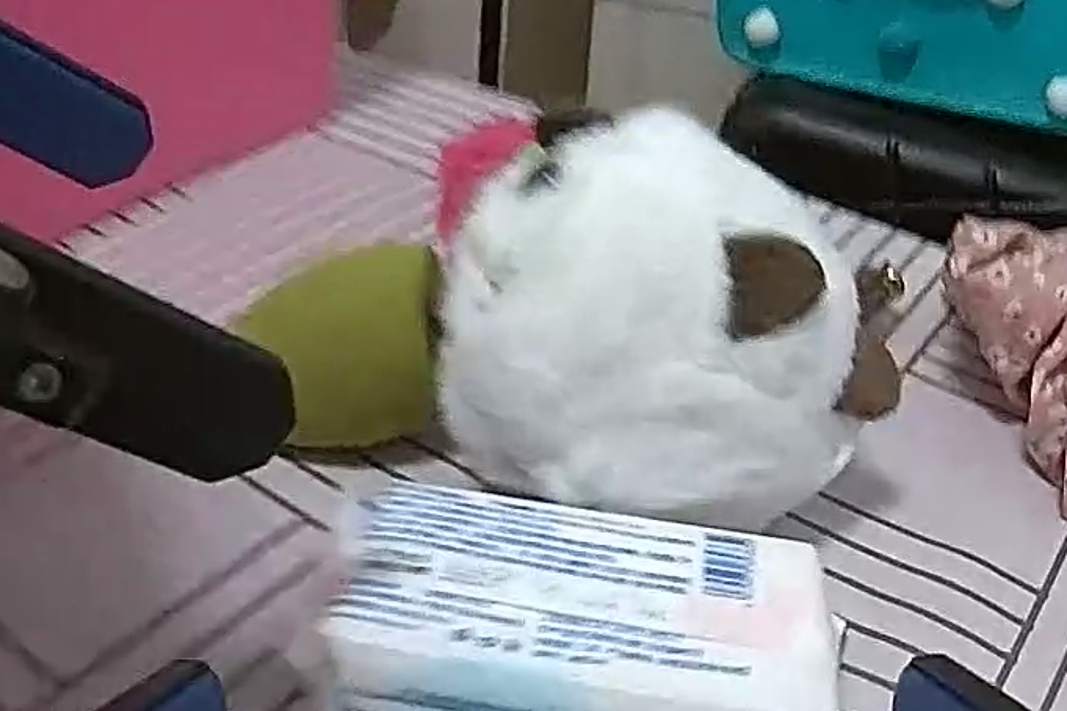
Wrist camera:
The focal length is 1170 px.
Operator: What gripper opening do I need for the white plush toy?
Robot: approx. 3.2 inches
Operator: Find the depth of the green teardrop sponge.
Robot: approx. 8.7 inches
